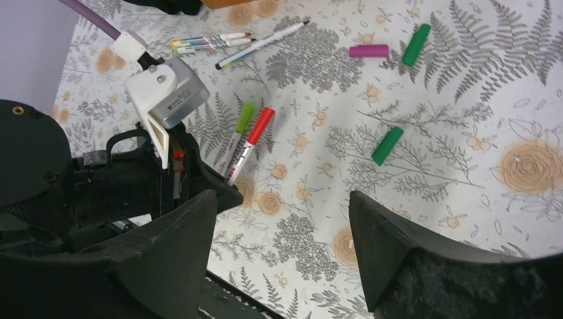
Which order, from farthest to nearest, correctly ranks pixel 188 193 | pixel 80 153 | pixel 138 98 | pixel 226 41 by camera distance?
pixel 80 153, pixel 226 41, pixel 188 193, pixel 138 98

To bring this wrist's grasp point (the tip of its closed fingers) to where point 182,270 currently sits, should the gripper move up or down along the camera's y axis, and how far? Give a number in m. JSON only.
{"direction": "down", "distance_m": 0.020}

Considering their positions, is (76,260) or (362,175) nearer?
(76,260)

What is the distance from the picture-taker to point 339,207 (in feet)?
1.021

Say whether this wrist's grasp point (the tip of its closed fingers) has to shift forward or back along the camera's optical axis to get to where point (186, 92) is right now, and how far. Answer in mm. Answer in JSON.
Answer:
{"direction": "forward", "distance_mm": 53}

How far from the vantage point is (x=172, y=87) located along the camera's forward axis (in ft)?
0.639

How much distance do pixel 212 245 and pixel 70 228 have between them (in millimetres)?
197

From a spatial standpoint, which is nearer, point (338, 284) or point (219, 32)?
point (338, 284)

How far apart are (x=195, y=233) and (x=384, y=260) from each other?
71 mm

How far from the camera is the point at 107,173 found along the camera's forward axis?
0.704 feet

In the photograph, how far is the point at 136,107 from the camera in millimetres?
200

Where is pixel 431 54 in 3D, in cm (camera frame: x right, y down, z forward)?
(14.7, -10.9, 28.5)

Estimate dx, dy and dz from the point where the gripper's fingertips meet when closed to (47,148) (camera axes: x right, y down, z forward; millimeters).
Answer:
(-125, -25, 2)

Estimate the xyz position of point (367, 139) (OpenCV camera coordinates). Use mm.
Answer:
(88, -25, 305)

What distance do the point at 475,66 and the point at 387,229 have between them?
0.254 meters

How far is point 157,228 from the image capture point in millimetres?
93

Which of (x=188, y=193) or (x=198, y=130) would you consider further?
(x=198, y=130)

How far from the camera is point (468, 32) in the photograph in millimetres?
273

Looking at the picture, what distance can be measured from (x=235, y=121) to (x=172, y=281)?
30.0cm

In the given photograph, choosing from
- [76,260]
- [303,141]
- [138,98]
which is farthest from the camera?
[303,141]

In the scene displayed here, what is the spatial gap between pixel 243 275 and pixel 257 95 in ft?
0.736

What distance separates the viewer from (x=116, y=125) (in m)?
0.472

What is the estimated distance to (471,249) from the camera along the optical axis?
76 millimetres

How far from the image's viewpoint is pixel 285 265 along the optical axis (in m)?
0.332

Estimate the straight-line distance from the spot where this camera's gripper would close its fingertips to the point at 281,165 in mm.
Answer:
194

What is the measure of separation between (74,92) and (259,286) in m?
0.494

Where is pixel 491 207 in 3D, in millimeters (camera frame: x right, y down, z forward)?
(186, 40, 255)
